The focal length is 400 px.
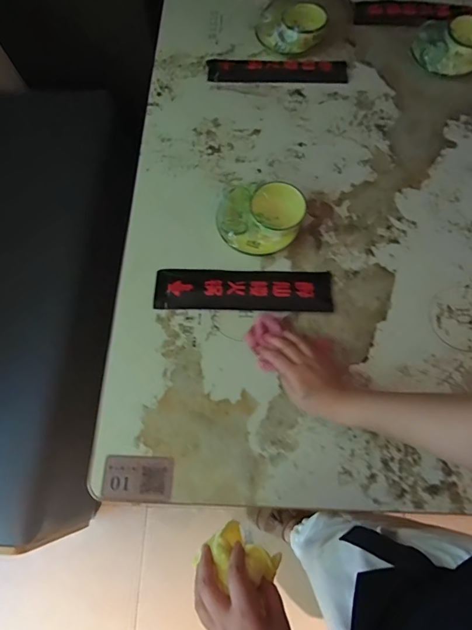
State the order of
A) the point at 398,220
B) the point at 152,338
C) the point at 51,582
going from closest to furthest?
the point at 152,338 → the point at 398,220 → the point at 51,582

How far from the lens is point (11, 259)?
54.95 inches

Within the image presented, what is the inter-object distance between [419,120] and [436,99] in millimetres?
100

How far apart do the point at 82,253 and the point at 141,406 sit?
1.06m

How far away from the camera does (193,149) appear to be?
2.581ft

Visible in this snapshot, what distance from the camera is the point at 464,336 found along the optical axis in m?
0.66

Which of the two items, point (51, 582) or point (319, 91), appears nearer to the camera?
point (319, 91)

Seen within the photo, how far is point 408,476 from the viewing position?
576 millimetres

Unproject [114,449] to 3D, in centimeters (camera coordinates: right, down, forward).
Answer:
(-18.0, 20.0, 58.9)

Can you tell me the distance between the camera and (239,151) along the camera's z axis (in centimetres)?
78.1

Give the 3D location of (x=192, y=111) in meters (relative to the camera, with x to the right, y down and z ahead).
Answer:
(-0.091, -0.425, 0.827)

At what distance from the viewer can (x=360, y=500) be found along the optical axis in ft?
1.85

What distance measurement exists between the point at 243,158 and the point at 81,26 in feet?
2.86

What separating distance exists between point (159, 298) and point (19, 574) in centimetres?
116.5

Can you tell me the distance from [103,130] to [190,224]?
0.93 meters

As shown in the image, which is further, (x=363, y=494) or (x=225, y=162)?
(x=225, y=162)

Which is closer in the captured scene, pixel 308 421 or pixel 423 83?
pixel 308 421

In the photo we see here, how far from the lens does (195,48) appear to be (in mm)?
886

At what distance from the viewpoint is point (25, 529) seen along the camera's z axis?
85.1 centimetres

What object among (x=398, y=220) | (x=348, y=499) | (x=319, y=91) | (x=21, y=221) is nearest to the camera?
(x=348, y=499)

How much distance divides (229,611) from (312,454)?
0.788 feet

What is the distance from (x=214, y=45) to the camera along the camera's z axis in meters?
0.89

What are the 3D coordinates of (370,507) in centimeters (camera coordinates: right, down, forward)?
(19.2, 27.4, 56.4)
